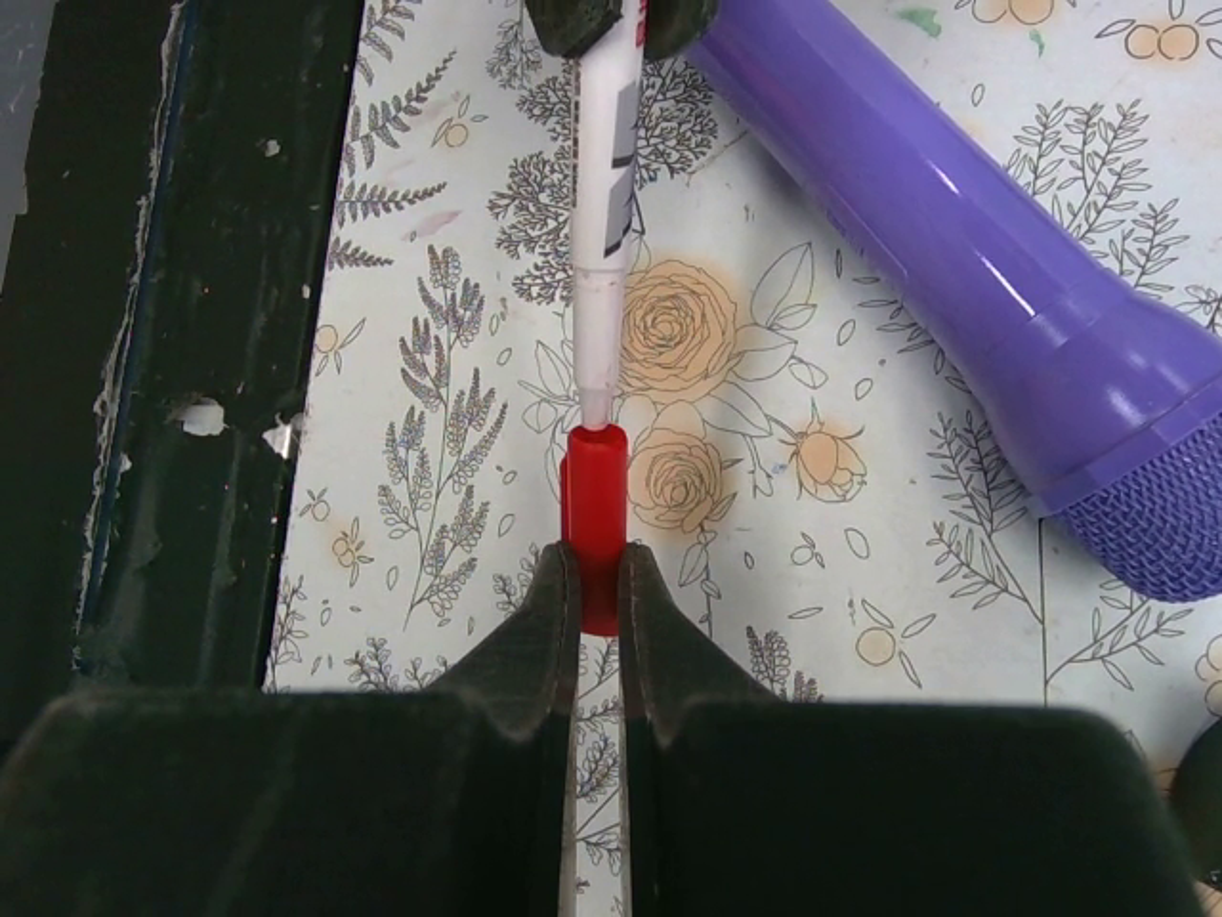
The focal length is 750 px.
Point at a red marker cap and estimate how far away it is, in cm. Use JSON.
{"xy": [596, 463], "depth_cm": 13.2}
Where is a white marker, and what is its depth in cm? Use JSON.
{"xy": [608, 71], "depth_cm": 10.5}
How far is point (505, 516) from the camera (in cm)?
20.8
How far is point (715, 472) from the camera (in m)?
0.198
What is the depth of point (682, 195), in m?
0.209
